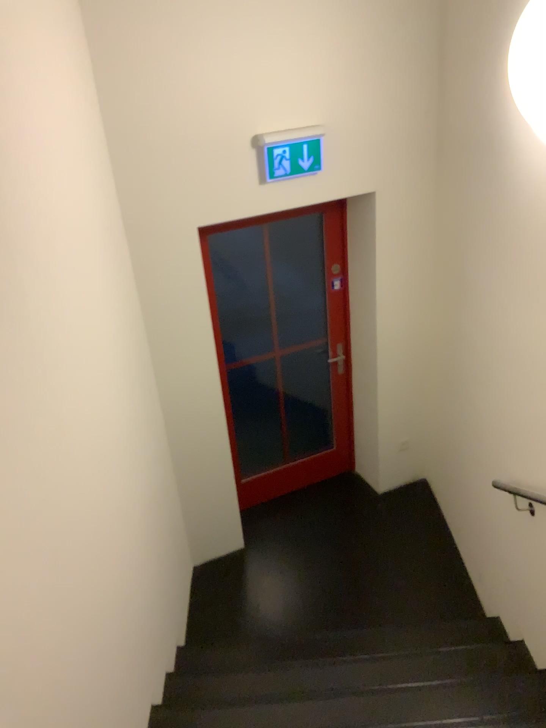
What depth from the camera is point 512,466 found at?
2.67 m

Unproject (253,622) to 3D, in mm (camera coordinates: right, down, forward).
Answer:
(-103, 1474, 3371)

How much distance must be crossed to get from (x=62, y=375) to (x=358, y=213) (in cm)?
216

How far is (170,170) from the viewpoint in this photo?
285cm

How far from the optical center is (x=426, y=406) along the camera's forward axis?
13.2 ft

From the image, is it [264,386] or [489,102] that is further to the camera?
[264,386]

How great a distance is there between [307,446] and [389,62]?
8.79 feet

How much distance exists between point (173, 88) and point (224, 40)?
31cm

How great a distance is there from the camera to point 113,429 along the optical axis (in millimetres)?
2352

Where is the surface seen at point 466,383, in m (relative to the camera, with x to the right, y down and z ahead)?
(1.02, 0.15, 3.20)

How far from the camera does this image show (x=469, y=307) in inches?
120

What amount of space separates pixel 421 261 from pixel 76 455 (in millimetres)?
2442

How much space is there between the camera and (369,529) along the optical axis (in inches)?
158

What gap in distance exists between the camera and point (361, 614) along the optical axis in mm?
3316

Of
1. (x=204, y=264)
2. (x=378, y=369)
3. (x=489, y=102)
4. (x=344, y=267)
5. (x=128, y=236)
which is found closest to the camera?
(x=489, y=102)

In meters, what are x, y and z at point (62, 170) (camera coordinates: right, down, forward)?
(-0.69, -0.61, 2.01)

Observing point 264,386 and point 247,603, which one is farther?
point 264,386

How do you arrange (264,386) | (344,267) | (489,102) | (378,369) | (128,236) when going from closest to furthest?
(489,102), (128,236), (344,267), (378,369), (264,386)

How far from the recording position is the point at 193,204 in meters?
2.96

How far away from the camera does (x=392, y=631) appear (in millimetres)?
3096

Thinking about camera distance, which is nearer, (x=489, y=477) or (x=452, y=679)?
(x=452, y=679)

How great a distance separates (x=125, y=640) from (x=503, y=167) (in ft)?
7.61

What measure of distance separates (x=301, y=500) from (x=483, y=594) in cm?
144
